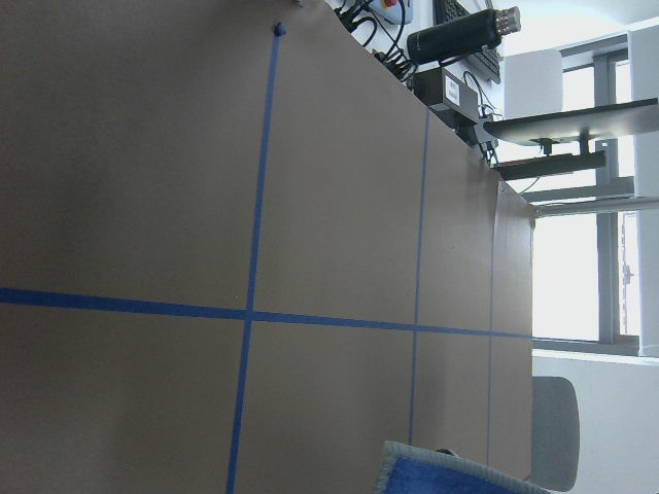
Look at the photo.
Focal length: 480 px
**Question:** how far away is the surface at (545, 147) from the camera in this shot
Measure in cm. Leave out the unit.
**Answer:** 123.0

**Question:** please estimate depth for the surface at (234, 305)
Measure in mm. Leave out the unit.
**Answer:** 480

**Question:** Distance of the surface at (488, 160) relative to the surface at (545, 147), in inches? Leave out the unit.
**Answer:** 5.9

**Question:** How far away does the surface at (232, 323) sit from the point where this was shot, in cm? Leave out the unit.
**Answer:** 47.8

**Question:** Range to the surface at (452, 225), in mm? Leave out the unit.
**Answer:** 959

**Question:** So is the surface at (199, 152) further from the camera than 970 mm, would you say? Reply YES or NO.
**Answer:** NO

